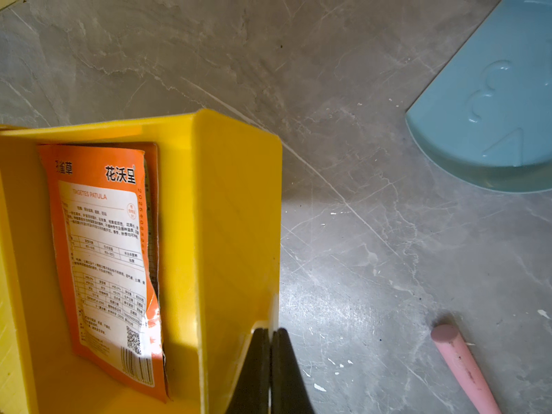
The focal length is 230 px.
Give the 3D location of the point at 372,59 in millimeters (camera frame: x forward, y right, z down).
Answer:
(245, 98, -141)

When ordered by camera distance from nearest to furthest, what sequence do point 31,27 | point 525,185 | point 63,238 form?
1. point 63,238
2. point 525,185
3. point 31,27

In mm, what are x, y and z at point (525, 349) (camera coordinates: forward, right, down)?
(242, 244, 130)

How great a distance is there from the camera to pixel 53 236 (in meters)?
0.166

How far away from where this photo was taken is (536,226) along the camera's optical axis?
0.741ft

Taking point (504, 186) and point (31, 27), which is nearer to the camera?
point (504, 186)

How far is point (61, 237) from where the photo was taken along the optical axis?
0.164 m

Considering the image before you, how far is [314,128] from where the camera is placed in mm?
272

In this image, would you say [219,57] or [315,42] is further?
[219,57]

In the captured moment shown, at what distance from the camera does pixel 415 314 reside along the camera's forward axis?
0.879 ft

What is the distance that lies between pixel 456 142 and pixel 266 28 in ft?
0.762

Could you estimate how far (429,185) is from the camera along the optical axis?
0.246 meters

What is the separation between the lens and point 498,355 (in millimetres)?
250

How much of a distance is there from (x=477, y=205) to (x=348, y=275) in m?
0.140

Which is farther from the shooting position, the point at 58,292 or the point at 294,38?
the point at 294,38

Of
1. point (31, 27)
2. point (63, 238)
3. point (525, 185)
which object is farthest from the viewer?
point (31, 27)

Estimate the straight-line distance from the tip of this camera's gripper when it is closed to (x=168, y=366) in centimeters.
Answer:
11.0

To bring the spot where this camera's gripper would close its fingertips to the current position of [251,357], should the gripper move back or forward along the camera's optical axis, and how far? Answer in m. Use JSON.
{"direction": "back", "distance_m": 0.019}

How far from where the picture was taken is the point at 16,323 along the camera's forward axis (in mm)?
129

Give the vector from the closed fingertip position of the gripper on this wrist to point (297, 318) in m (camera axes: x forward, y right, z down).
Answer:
(0.219, 0.033, 0.088)

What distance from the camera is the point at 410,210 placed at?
25.5 cm

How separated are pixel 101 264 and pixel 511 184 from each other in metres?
0.346

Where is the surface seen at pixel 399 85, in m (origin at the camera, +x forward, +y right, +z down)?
(0.241, 0.123, -0.114)

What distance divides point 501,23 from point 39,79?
2.178 ft

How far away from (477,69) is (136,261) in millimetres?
320

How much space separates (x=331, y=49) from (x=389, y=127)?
0.100 m

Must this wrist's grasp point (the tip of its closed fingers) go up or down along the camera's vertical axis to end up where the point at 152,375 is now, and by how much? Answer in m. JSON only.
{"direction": "down", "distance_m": 0.060}
